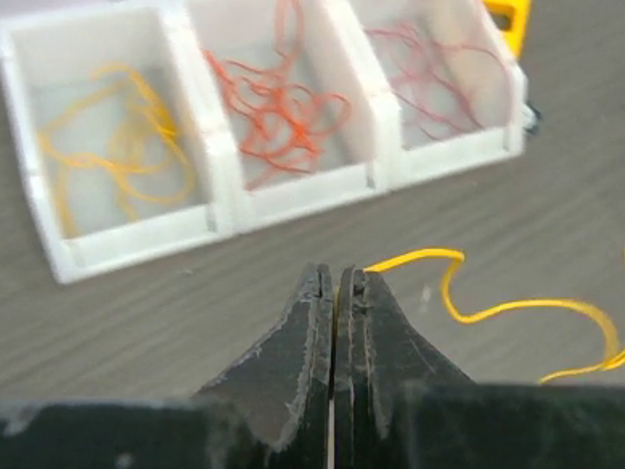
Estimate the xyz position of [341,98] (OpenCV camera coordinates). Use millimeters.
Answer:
(23, -106, 537)

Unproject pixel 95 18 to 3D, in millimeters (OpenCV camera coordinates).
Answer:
(-153, -154, 494)

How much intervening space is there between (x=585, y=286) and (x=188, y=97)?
34.1 centimetres

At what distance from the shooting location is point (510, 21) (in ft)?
2.093

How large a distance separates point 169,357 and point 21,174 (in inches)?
7.02

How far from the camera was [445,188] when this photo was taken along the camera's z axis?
567mm

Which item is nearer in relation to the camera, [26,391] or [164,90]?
[26,391]

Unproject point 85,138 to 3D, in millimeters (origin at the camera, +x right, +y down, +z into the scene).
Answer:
(-171, -73, 534)

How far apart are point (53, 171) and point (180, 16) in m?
0.146

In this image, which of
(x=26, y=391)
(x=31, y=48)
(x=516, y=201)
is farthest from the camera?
(x=516, y=201)

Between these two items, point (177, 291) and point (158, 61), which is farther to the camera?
point (158, 61)

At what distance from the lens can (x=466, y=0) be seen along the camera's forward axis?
551mm

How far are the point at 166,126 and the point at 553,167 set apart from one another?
32.7cm

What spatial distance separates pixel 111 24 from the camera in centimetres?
50.5

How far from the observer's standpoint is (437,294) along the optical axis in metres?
0.530

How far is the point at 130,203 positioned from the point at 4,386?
14.7 cm

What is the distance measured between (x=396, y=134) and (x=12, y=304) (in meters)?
0.291

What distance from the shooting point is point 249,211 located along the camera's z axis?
0.490 metres

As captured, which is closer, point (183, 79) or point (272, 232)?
point (183, 79)

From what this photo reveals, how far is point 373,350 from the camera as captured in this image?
0.095m

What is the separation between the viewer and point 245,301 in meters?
0.509

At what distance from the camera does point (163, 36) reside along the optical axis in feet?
1.671

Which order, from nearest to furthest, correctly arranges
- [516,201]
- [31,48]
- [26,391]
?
[26,391], [31,48], [516,201]
